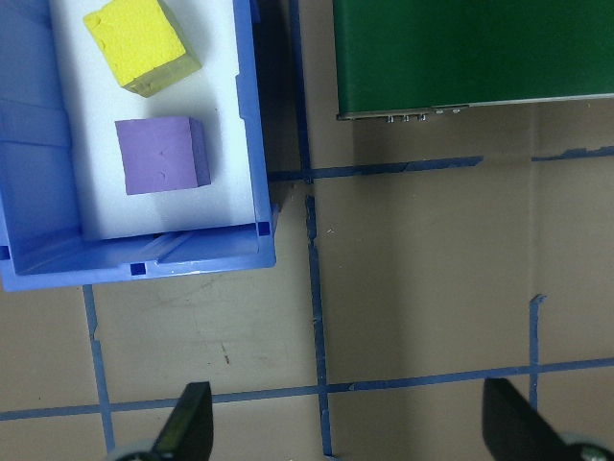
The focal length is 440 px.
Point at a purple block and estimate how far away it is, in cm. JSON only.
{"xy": [163, 149], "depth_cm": 36.1}
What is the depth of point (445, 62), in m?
0.379
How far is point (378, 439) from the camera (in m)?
0.505
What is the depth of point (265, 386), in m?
0.492
